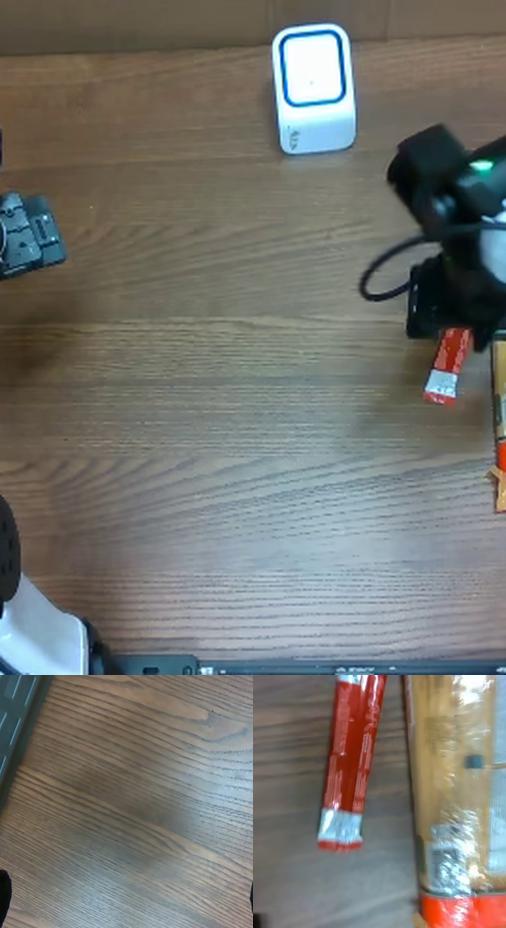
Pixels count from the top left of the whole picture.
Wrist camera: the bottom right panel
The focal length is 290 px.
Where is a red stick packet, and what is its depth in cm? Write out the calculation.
Position in the image: (348, 753)
Endpoints: (328, 753), (371, 759)
Size in the image = √((371 − 328)² + (759 − 753)²) = 43 px
Physical size ≈ 2.8 cm
Distance = focal length × physical size / size in the image = 290 × 2.8 / 43 = 18.9 cm
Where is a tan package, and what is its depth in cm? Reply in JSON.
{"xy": [473, 799], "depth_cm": 18.9}
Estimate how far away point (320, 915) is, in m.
0.248
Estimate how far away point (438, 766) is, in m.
0.184
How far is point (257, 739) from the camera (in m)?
0.187
